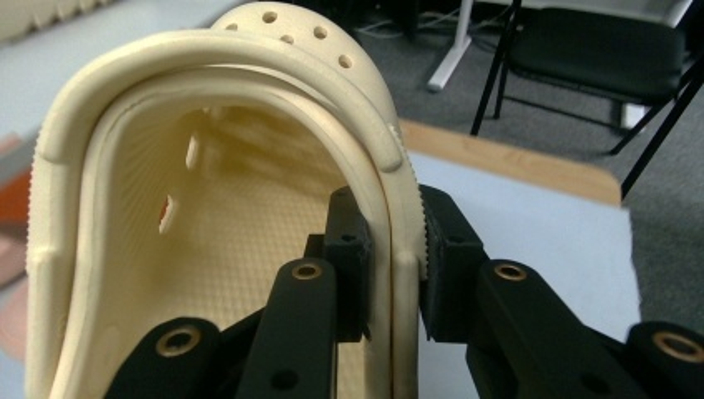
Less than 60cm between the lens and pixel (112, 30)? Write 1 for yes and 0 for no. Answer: 1
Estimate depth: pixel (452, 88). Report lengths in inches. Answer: Estimated at 61.8in.
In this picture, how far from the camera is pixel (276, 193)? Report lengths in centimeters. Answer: It's about 17.8cm away.
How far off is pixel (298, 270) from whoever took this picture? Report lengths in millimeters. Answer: 72mm from the camera.
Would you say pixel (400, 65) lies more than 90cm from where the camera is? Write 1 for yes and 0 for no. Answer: 1
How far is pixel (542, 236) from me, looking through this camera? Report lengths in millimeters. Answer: Approximately 314mm.
